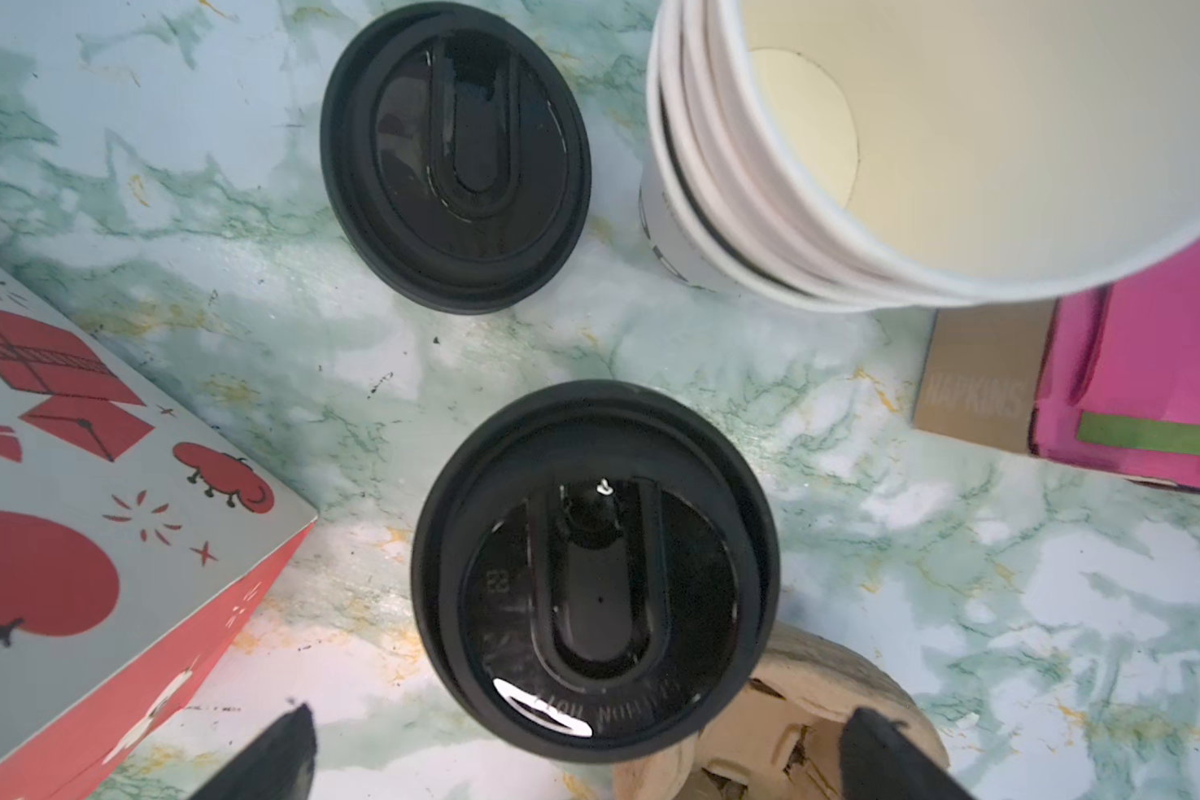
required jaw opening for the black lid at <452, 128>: 3 inches.
